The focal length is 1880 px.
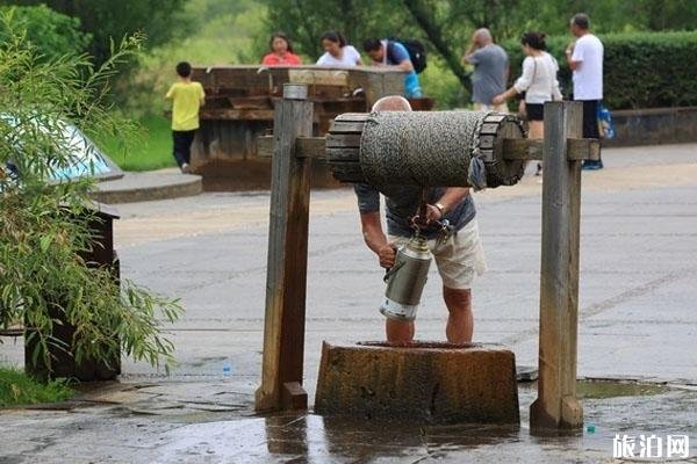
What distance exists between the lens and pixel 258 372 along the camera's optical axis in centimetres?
979

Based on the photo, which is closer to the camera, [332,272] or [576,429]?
[576,429]

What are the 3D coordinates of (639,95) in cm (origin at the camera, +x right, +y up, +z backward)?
(426, 200, -2747)

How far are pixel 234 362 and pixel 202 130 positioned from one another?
42.5ft

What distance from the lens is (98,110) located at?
890 centimetres

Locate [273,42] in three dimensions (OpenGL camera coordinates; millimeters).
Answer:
(-974, 2469, -24391)

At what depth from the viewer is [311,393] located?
880 cm

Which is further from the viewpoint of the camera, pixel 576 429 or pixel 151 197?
pixel 151 197

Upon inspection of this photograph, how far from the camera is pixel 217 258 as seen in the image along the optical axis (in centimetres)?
1517

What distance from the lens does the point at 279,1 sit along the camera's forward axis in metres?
30.7

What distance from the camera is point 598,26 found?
32.0 meters

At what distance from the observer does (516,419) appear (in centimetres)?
788

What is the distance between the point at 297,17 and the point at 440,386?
23438mm

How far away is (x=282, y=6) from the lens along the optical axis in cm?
3084

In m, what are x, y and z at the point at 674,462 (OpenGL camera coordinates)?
(1.18, -0.83, -6.78)

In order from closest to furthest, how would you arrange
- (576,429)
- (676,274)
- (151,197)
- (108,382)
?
(576,429)
(108,382)
(676,274)
(151,197)

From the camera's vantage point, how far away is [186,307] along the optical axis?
12.5m

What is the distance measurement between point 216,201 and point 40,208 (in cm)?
1211

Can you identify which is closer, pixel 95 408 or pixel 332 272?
pixel 95 408

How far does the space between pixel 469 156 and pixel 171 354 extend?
2536 mm

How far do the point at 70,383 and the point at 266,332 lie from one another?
4.72 ft

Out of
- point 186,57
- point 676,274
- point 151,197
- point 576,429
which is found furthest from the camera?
point 186,57

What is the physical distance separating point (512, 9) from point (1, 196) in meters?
22.5
